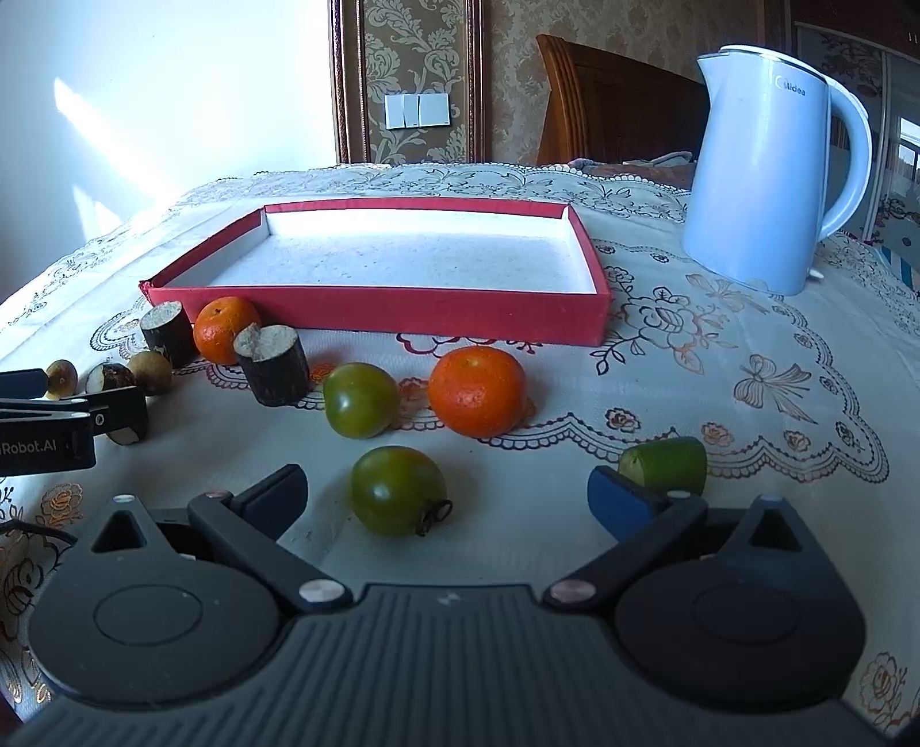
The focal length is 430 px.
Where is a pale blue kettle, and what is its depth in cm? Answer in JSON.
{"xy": [771, 167], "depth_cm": 26.8}
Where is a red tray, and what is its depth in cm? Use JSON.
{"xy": [403, 308], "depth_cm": 24.1}
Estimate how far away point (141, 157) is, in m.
0.729
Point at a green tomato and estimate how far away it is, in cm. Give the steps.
Location: (361, 401)
Endpoints: (324, 400), (401, 400)
Apparent span = 401 − 324 = 77 px
True span ≈ 3.3 cm
Distance from the camera = focal length × true span ÷ apparent span = 430 × 3.3 ÷ 77 = 18.4 cm
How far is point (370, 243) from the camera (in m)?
0.378
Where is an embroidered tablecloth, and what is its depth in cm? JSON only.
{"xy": [777, 322], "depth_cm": 26.5}
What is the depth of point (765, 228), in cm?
29.5
